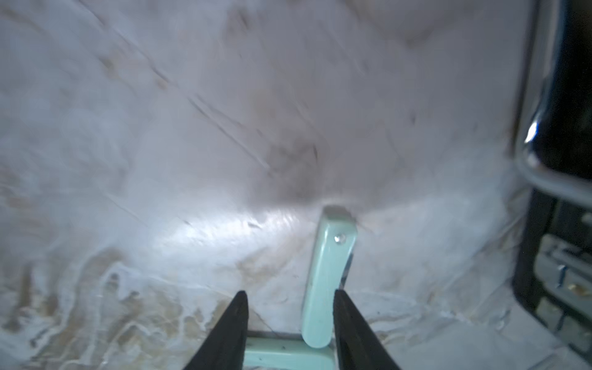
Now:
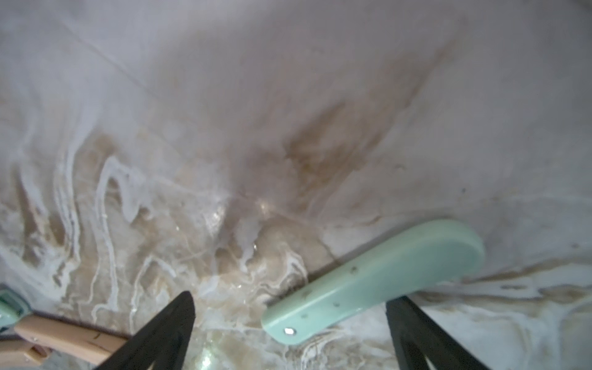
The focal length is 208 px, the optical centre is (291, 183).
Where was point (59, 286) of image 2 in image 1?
[33, 347]
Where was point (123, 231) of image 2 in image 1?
[113, 306]
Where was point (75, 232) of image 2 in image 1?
[68, 306]
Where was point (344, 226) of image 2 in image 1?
[268, 303]
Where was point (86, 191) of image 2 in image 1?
[90, 280]
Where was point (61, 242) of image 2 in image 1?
[51, 313]
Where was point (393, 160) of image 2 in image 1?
[293, 273]
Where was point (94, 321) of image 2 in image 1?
out of view
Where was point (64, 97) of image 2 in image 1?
[93, 228]
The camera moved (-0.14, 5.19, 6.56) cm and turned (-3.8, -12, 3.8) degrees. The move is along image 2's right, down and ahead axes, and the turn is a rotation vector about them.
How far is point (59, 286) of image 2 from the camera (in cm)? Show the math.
In image 1: (33, 347)
Lens distortion: small, but non-square pixels can throw off triangulation
Depth by eye ≈ 12.6 cm
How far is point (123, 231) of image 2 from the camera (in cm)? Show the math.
In image 1: (113, 306)
Lens distortion: small, but non-square pixels can throw off triangulation
Depth by eye ≈ 10.0 cm
